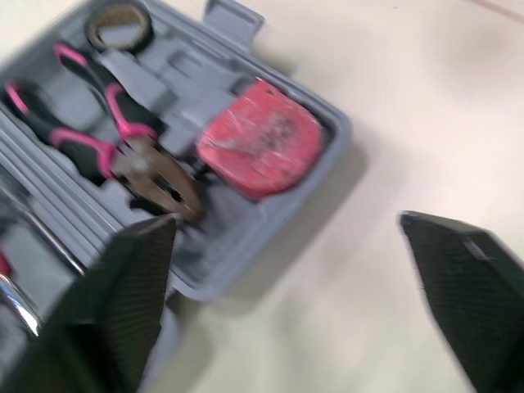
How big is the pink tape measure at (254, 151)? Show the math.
Actual size ≈ 5.7 cm
Opposite edges: (228, 182), (297, 104)
Apparent size = √((297 - 228)² + (182 - 104)²) = 104 px
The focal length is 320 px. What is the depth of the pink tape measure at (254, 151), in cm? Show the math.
Distance = focal length × actual size / apparent size = 320 × 5.7 / 104 = 17.5 cm
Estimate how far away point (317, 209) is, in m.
0.172
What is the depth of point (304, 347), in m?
0.153
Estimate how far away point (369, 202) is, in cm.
17.2
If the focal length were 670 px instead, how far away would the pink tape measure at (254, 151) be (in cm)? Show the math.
Distance = focal length × actual size / apparent size = 670 × 5.7 / 104 = 36.7 cm
